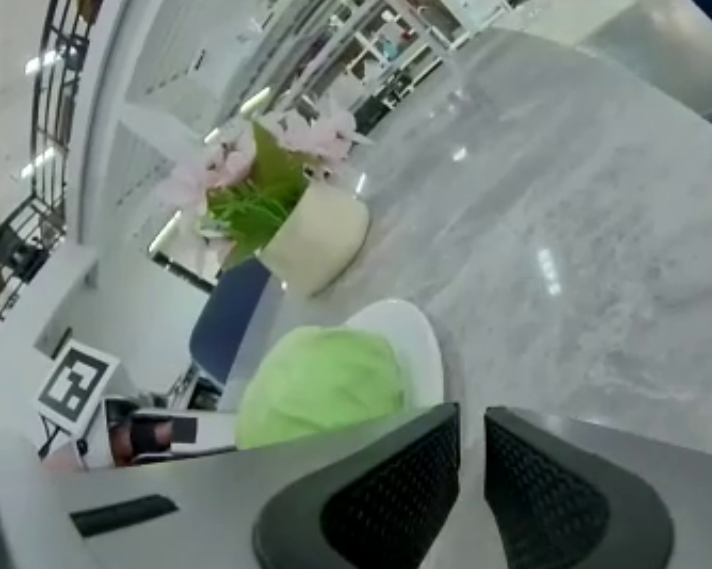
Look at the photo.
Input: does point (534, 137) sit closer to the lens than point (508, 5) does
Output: Yes
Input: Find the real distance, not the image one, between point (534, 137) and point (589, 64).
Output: Around 7.1 cm
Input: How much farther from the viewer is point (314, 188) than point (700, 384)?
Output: Around 26.1 cm
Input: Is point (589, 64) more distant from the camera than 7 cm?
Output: Yes
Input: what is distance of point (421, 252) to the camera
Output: Around 19.0 cm
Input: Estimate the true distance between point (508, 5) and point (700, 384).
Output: Around 531.9 cm
